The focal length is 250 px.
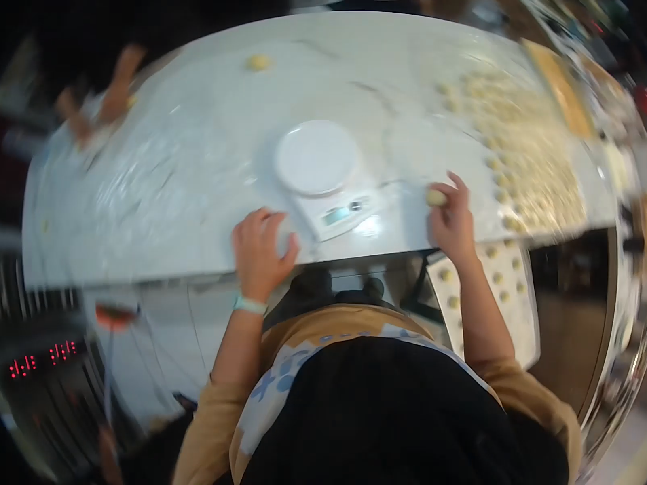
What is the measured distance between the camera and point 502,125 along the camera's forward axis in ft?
1.24

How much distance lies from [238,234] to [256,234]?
32 millimetres

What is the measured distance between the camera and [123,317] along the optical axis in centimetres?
117.2

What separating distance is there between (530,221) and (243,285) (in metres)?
0.56

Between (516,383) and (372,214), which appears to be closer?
(516,383)

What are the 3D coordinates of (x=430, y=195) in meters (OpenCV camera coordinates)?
(0.179, -0.080, 0.389)

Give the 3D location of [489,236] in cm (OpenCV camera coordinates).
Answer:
(31.8, -1.2, 40.4)

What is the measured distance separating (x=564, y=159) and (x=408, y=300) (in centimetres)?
95.8

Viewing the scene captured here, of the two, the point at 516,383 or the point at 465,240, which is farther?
the point at 465,240

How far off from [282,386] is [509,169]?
1.729ft

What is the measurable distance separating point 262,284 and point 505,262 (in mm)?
760

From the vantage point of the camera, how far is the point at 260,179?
0.41 metres

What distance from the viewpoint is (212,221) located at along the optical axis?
0.42 metres

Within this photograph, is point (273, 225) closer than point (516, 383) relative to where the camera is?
No

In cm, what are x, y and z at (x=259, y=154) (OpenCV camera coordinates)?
(-11.4, -15.5, 41.0)

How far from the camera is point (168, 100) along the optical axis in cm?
41.0

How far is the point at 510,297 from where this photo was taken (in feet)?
2.20

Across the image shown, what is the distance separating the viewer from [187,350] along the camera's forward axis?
119.0cm

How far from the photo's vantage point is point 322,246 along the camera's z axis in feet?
1.33

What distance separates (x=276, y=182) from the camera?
1.320ft

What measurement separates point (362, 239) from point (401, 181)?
12.1 cm
